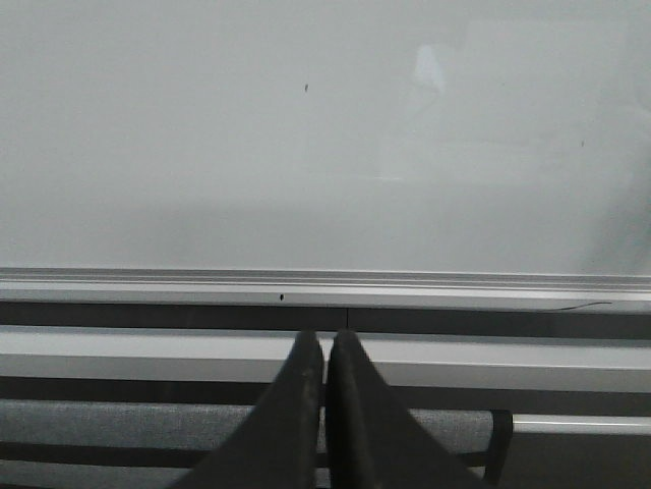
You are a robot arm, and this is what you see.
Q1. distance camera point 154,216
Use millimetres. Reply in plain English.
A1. The estimated depth of point 154,216 from the camera is 208 millimetres.

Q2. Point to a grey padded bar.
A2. 123,422

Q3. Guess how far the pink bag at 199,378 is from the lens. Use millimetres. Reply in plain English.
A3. I can't see the pink bag here.

